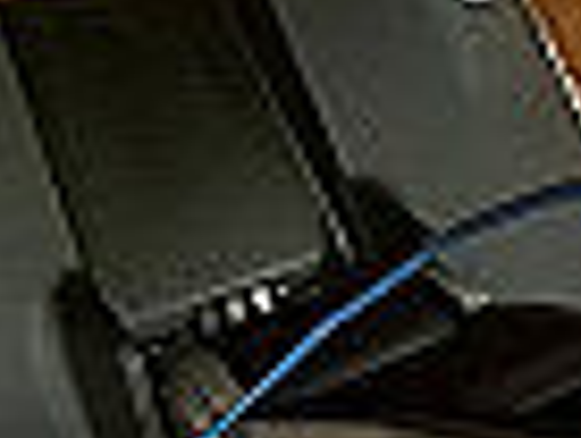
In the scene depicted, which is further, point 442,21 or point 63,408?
point 442,21

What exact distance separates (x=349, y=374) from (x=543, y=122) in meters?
0.318

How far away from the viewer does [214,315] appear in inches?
19.18

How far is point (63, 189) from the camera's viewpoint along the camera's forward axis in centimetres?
46.2

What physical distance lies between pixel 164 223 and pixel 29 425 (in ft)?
0.504

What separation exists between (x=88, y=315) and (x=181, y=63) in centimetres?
19.9

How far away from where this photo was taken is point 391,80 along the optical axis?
1.853 ft

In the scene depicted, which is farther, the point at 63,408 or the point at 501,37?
the point at 501,37

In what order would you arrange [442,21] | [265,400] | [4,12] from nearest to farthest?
[265,400] → [4,12] → [442,21]

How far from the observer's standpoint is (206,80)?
53.0 cm

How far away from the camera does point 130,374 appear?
16.25 inches

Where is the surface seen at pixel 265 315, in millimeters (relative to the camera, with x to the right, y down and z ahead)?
(-15, 54, 434)

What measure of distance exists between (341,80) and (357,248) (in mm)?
118

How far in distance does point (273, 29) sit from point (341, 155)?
0.101 m

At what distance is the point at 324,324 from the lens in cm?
36.4

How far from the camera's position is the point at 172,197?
19.46 inches

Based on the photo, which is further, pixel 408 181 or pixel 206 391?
pixel 408 181

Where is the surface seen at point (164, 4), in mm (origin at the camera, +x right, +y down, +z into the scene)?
(-90, -154, 534)

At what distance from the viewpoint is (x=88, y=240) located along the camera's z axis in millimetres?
464

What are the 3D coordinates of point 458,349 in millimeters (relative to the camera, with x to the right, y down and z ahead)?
(75, 60, 379)

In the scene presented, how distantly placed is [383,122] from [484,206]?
0.306 feet

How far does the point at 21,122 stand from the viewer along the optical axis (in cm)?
43.0

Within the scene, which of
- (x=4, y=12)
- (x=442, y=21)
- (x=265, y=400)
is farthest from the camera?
(x=442, y=21)
